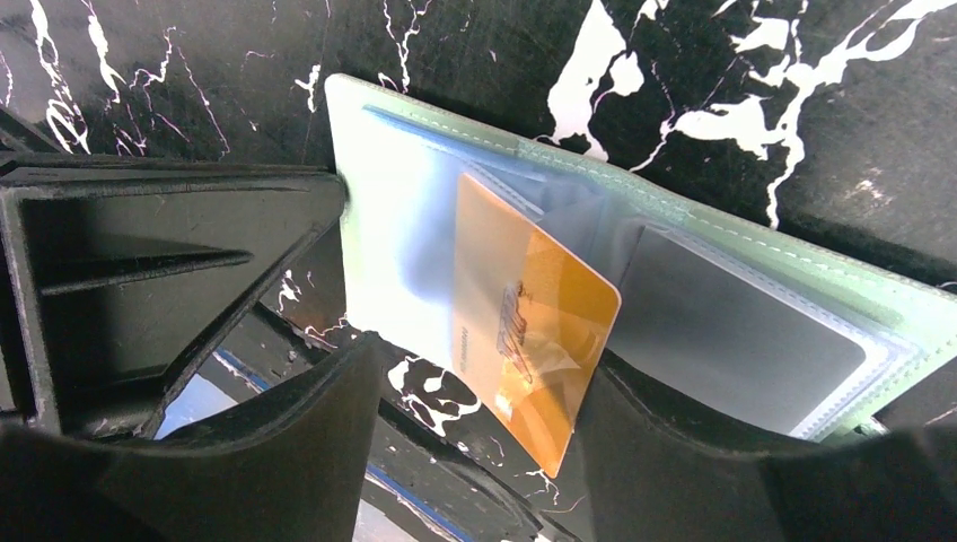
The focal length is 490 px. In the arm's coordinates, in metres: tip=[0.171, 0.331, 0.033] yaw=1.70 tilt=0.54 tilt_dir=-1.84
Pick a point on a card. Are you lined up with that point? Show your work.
Card: at (536, 305)
Spot straight below the gripper: (479, 329)
Gap right in the image ≈ 0.020 m
Gap up in the image ≈ 0.024 m
Image right, in the arm's axes = (cos(yaw), sin(yaw)) = (cos(1.70), sin(1.70)) = (-0.129, 0.992)
Image up, in the arm's axes = (-sin(yaw), cos(yaw)) = (-0.992, -0.129)
Move = gap right · image right + gap up · image up = 0.020 · (-0.129, 0.992) + 0.024 · (-0.992, -0.129) = (-0.026, 0.017) m
Target = tip + move = (0.171, 0.331) + (-0.026, 0.017) = (0.145, 0.348) m
Length of the move = √((-0.026)² + 0.017²) = 0.031 m
Lined up (within 0.02 m)? 0.031 ≥ 0.02, so no
